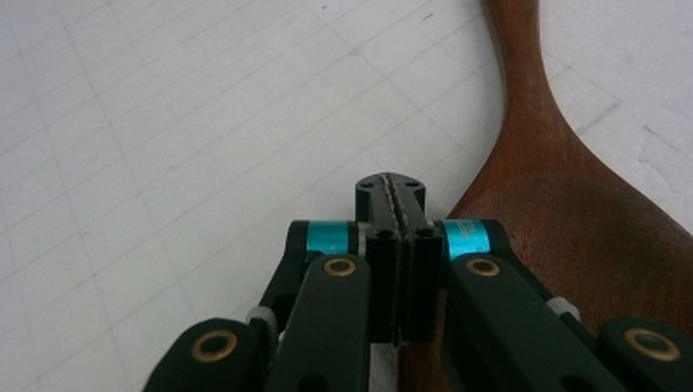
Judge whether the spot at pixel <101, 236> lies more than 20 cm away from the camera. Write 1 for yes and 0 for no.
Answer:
0
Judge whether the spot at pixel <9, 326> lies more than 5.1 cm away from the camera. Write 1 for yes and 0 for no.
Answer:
1
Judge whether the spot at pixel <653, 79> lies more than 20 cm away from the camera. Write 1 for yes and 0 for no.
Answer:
0
